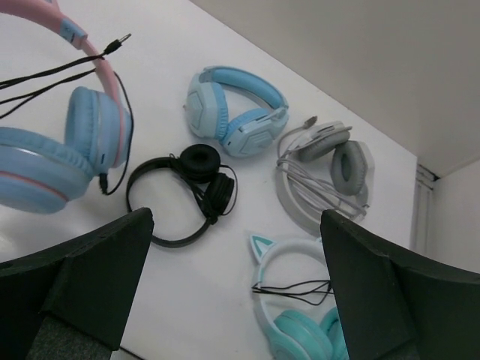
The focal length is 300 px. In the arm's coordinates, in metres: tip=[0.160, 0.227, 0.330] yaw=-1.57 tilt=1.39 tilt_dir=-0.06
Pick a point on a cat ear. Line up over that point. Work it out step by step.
Cat ear: pixel (260, 244)
Where the gripper would land: (171, 296)
Gap right in the image ≈ 0.131 m
Gap up in the image ≈ 0.085 m
Image right, in the arm's axes = (cos(yaw), sin(yaw)) = (cos(-1.57), sin(-1.57)) = (0.001, -1.000)
Image up, in the arm's axes = (-sin(yaw), cos(yaw)) = (1.000, 0.001)
Move = gap right · image right + gap up · image up = 0.131 · (0.001, -1.000) + 0.085 · (1.000, 0.001) = (0.085, -0.131) m
New position = tip + move = (0.160, 0.227) + (0.085, -0.131) = (0.245, 0.096) m
Length of the move = √(0.085² + (-0.131)²) = 0.156 m
Lined up before the move (within 0.02 m)? 0.156 ≥ 0.02, so no
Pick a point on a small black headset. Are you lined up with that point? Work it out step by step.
Small black headset: pixel (197, 166)
Where the gripper would land: (171, 296)
Gap right in the image ≈ 0.013 m
Gap up in the image ≈ 0.189 m
Image right, in the arm's axes = (cos(yaw), sin(yaw)) = (cos(-1.57), sin(-1.57)) = (0.001, -1.000)
Image up, in the arm's axes = (-sin(yaw), cos(yaw)) = (1.000, 0.001)
Move = gap right · image right + gap up · image up = 0.013 · (0.001, -1.000) + 0.189 · (1.000, 0.001) = (0.189, -0.013) m
New position = tip + move = (0.160, 0.227) + (0.189, -0.013) = (0.349, 0.214) m
Length of the move = √(0.189² + (-0.013)²) = 0.189 m
Lined up (within 0.02 m)? 0.189 ≥ 0.02, so no
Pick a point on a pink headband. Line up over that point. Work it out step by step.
Pink headband: pixel (43, 13)
Where the gripper would land: (171, 296)
Gap right in the image ≈ -0.175 m
Gap up in the image ≈ 0.225 m
Image right, in the arm's axes = (cos(yaw), sin(yaw)) = (cos(-1.57), sin(-1.57)) = (0.001, -1.000)
Image up, in the arm's axes = (-sin(yaw), cos(yaw)) = (1.000, 0.001)
Move = gap right · image right + gap up · image up = -0.175 · (0.001, -1.000) + 0.225 · (1.000, 0.001) = (0.225, 0.175) m
New position = tip + move = (0.160, 0.227) + (0.225, 0.175) = (0.385, 0.402) m
Length of the move = √(0.225² + 0.175²) = 0.285 m
Lined up before the move (within 0.02 m)? 0.285 ≥ 0.02, so no
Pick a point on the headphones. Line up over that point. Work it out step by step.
Headphones: pixel (250, 133)
Where the gripper would land: (171, 296)
Gap right in the image ≈ 0.093 m
Gap up in the image ≈ 0.253 m
Image right, in the arm's axes = (cos(yaw), sin(yaw)) = (cos(-1.57), sin(-1.57)) = (0.001, -1.000)
Image up, in the arm's axes = (-sin(yaw), cos(yaw)) = (1.000, 0.001)
Move = gap right · image right + gap up · image up = 0.093 · (0.001, -1.000) + 0.253 · (1.000, 0.001) = (0.253, -0.093) m
New position = tip + move = (0.160, 0.227) + (0.253, -0.093) = (0.413, 0.134) m
Length of the move = √(0.253² + (-0.093)²) = 0.270 m
Lined up before the move (within 0.02 m)? 0.270 ≥ 0.02, so no
